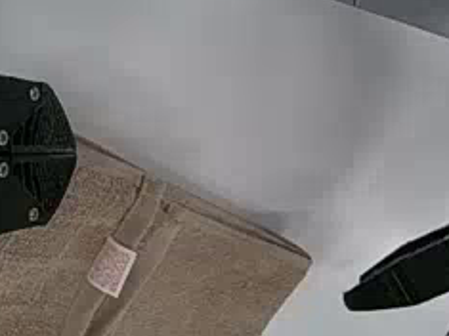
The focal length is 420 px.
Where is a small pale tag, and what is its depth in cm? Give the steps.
Location: (111, 268)
Edge pixels: (101, 288), (122, 247)
Size in the image = √((122 − 101)² + (288 − 247)²) = 46 px
Real size ≈ 2.8 cm
Distance = focal length × real size / size in the image = 420 × 2.8 / 46 = 25.6 cm
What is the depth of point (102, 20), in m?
0.24
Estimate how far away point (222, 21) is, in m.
0.28
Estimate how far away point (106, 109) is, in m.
0.26
